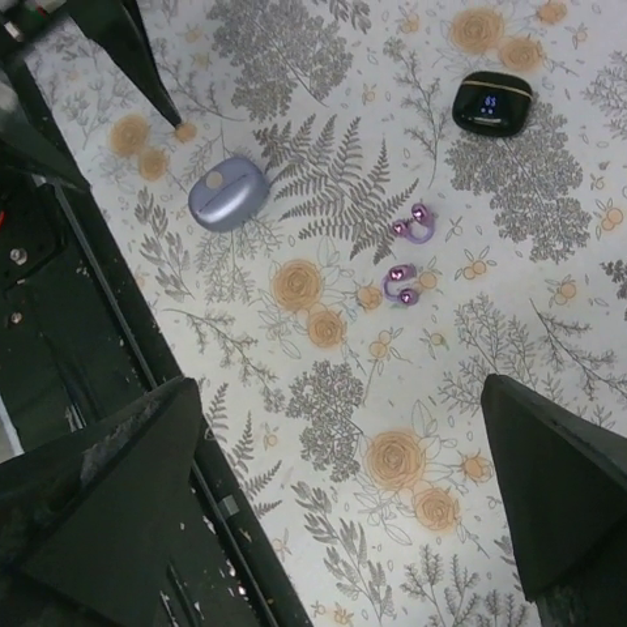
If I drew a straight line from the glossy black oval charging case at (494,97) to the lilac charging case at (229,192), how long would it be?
About 20.4 cm apart.
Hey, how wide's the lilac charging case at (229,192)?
Approximately 6.2 cm.
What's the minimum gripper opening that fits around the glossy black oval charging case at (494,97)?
About 5.2 cm, judging by the image.
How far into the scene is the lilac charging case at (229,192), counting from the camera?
42.9 cm.
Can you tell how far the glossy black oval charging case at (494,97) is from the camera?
I'd estimate 39.3 cm.
